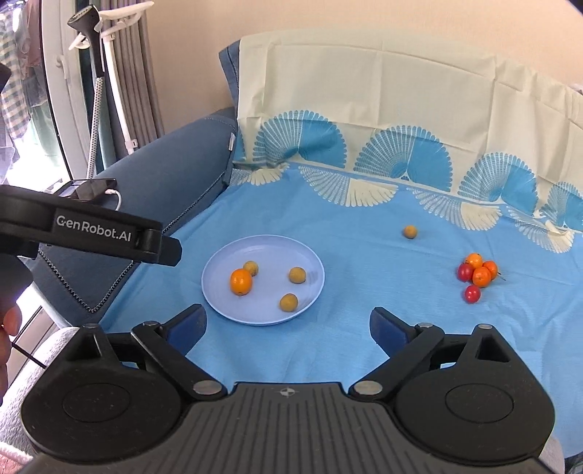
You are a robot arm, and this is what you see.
please estimate depth for the spot at (468, 343)
(Unit: inches) Answer in JSON.
=> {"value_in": 2.8}
Which lies at a shorter distance from the camera: the spot at (114, 59) or the spot at (359, 249)? Answer in JSON.
=> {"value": "spot at (359, 249)"}
Tell me whether the pale blue plate @ (310, 263) is closer to the camera than the spot at (89, 259). Answer in JSON.
=> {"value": false}
Compared with the spot at (458, 309), is the spot at (156, 183) closer to the camera? Answer in JSON.
=> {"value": false}
I'd like the distance from the camera to the spot at (181, 220). (Unit: inches) Answer in JSON.
=> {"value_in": 21.6}
